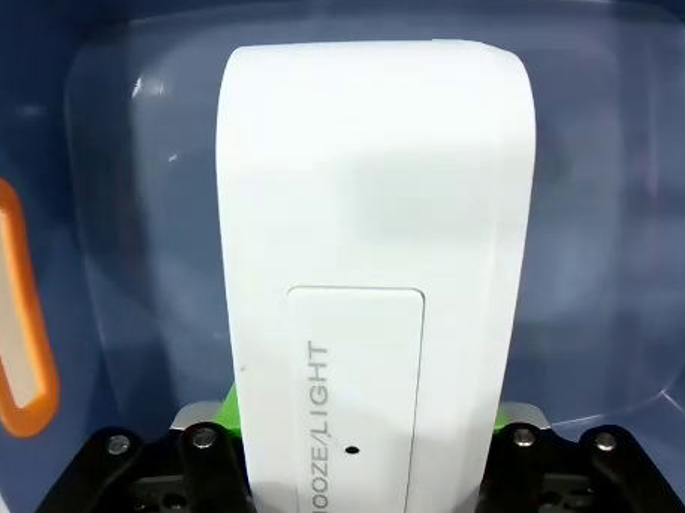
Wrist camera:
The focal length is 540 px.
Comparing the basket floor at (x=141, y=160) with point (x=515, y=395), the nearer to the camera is the basket floor at (x=141, y=160).
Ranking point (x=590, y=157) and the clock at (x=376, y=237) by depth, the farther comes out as point (x=590, y=157).
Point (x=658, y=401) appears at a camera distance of 22.3 centimeters.
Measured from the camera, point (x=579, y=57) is 19.1 centimeters away.
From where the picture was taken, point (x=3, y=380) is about 14.2 centimeters away.
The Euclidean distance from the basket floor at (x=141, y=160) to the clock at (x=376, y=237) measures 13.9 centimeters.
